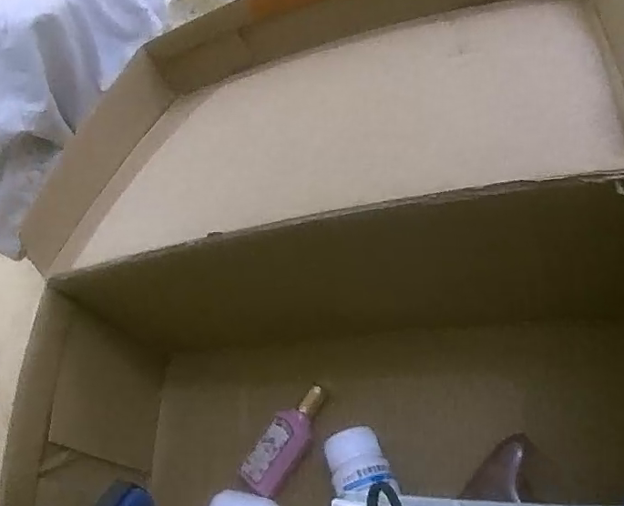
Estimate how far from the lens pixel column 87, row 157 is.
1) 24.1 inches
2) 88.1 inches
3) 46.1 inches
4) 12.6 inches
4) 12.6 inches
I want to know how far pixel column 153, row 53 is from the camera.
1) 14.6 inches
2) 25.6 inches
1) 14.6 inches
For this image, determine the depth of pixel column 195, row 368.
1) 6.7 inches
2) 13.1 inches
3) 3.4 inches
2) 13.1 inches
